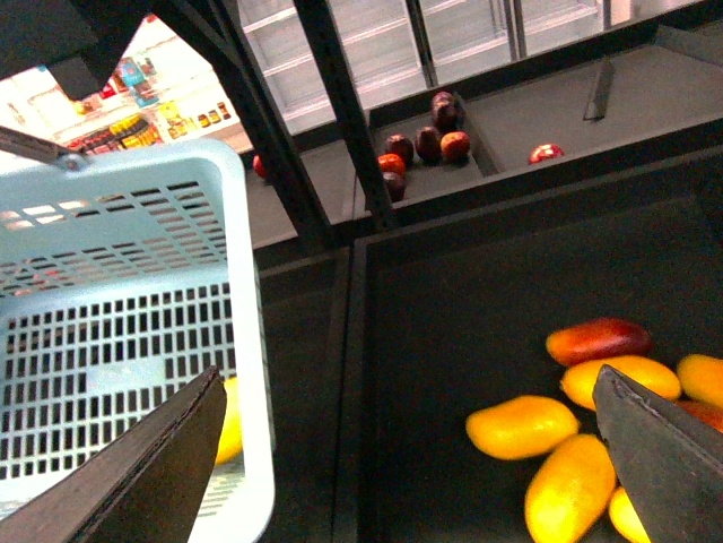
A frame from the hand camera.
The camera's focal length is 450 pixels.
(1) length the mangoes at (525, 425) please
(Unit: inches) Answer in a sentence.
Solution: I make the mangoes at (525, 425) about 4.4 inches.
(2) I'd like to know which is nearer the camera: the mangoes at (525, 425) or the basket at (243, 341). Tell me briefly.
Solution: Going with the basket.
